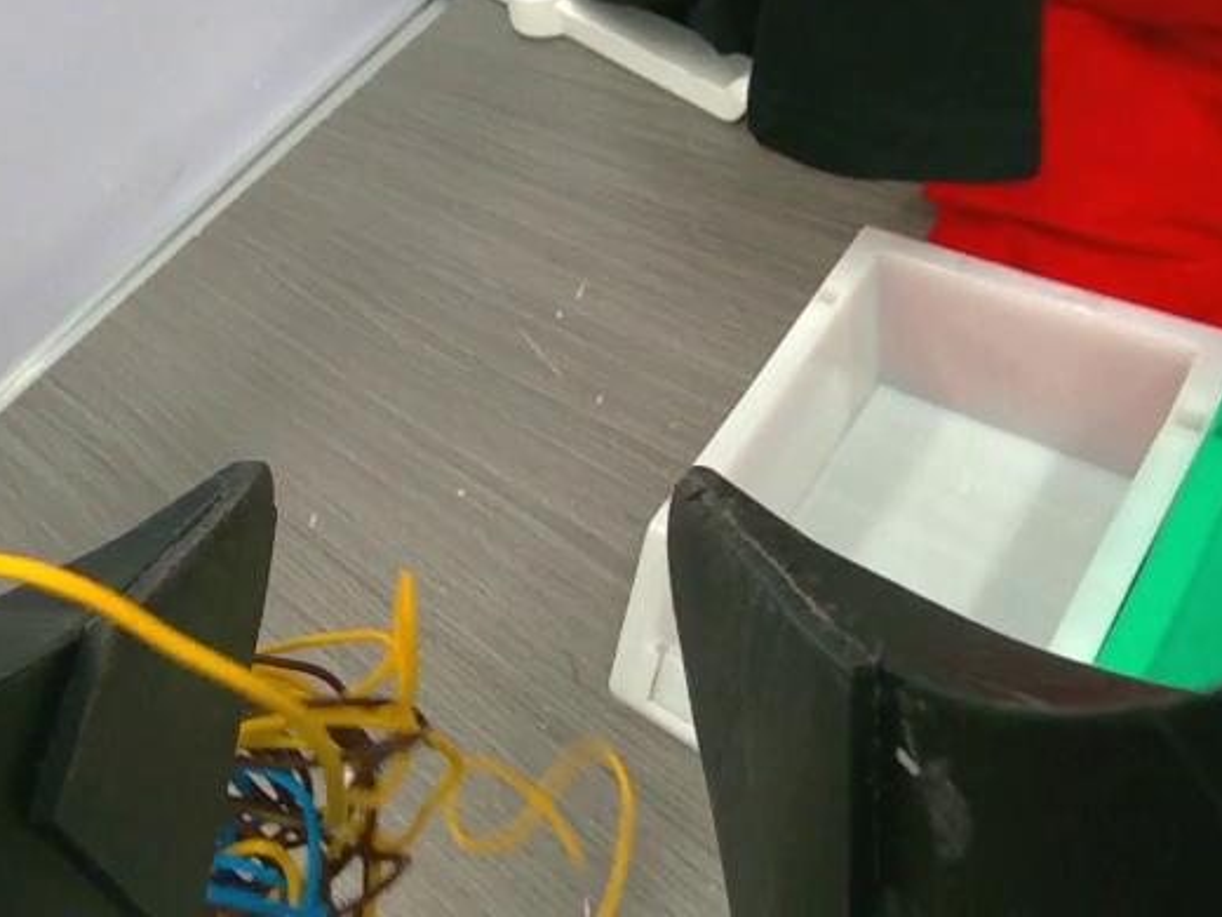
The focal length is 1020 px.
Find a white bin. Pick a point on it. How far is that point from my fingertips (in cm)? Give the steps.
Where the fingertips would meet: pixel (462, 489), depth: about 14.9 cm
White bin: pixel (962, 429), depth: about 38.8 cm
Forward = object depth - fingertip depth = 38.8 - 14.9 = 23.9 cm
Right of the fingertips: about 18.6 cm
Down from the fingertips: about 0.6 cm
Distance = sqrt(forward^2 + right^2 + down^2) = sqrt(23.9^2 + 18.6^2 + 0.6^2) = 30.3 cm
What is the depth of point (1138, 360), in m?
0.313
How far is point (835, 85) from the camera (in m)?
0.282
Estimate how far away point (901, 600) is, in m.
0.094
